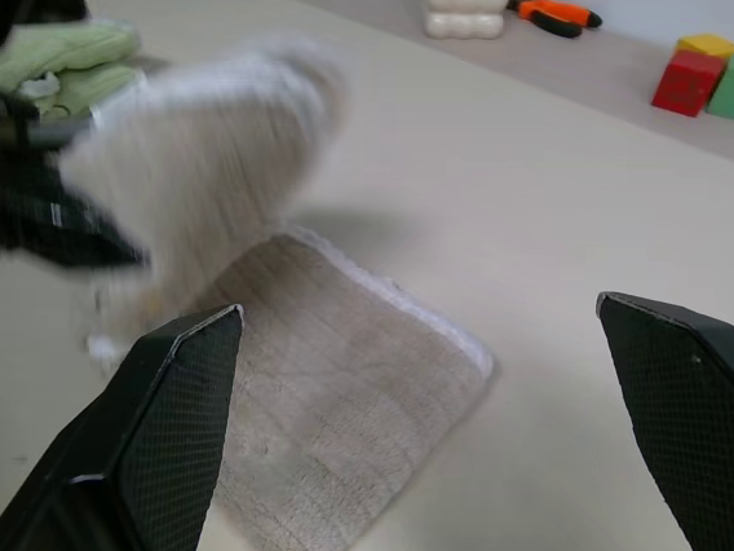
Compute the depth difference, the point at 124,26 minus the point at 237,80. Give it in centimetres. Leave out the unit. 27.0
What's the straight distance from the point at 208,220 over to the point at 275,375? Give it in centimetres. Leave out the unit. 8.7
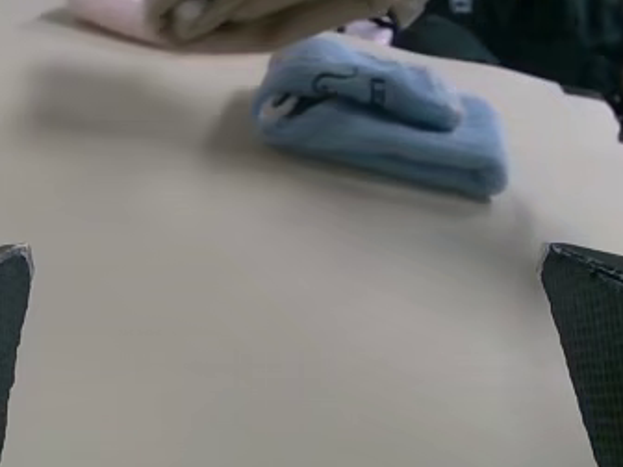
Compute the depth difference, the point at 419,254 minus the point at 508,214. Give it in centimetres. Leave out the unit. -6.2
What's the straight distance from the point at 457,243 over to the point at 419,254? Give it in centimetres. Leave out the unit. 2.8
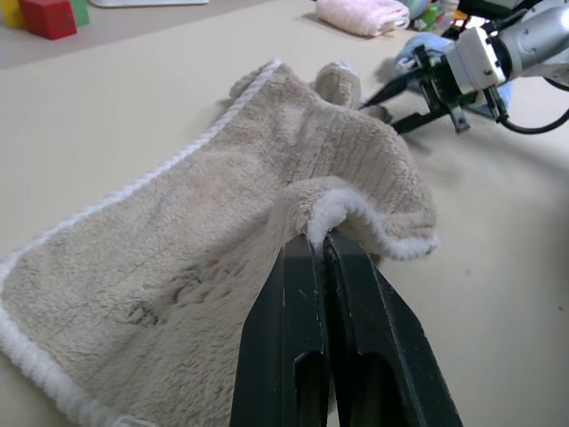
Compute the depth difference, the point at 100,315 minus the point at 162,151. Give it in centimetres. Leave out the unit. -11.5
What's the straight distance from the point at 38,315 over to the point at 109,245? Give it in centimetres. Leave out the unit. 5.0
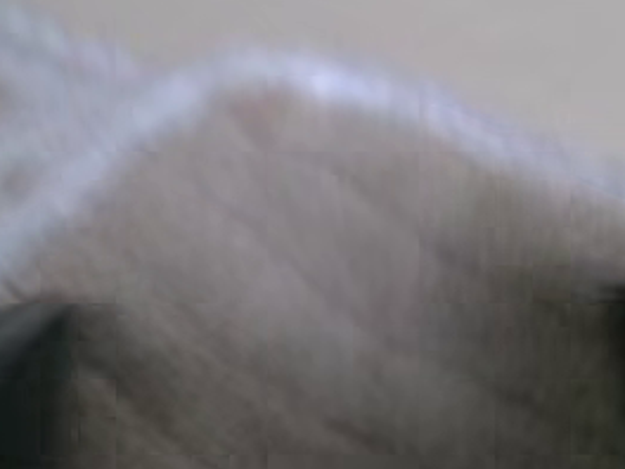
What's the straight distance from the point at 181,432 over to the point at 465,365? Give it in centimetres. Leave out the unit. 3.1
